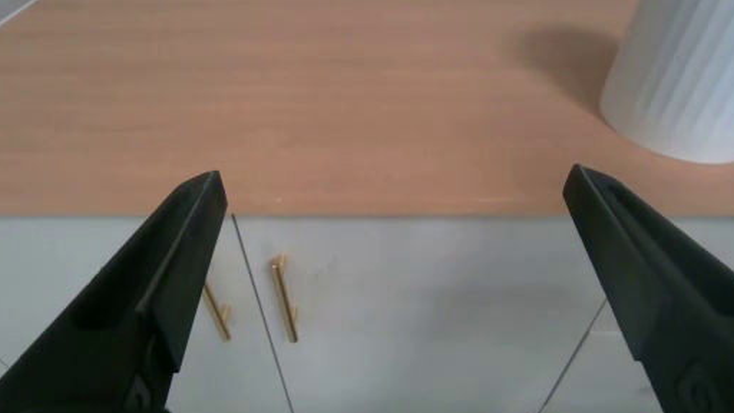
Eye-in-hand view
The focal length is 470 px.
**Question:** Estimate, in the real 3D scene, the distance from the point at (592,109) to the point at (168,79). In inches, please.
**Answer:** About 19.6 in

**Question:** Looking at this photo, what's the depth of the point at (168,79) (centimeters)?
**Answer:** About 56.5 cm

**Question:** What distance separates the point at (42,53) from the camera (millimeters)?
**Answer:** About 626 mm

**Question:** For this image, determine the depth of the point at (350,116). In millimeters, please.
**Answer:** About 504 mm

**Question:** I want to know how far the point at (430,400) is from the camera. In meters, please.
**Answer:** About 0.763 m

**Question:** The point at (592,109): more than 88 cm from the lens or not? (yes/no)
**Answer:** No

